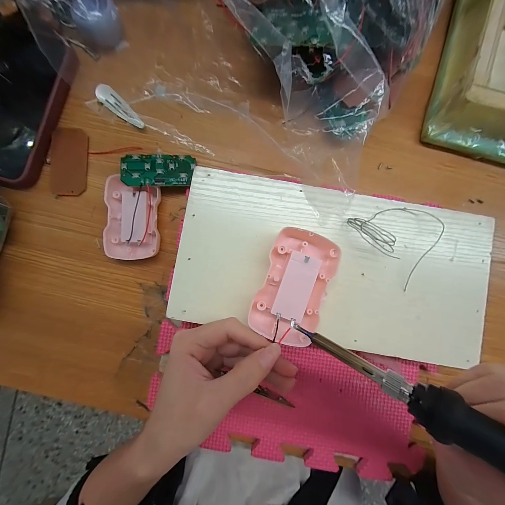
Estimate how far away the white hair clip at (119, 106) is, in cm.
24.3
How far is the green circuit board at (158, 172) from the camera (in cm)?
23.0
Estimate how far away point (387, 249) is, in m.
0.178
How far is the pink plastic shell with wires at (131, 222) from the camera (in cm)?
23.2
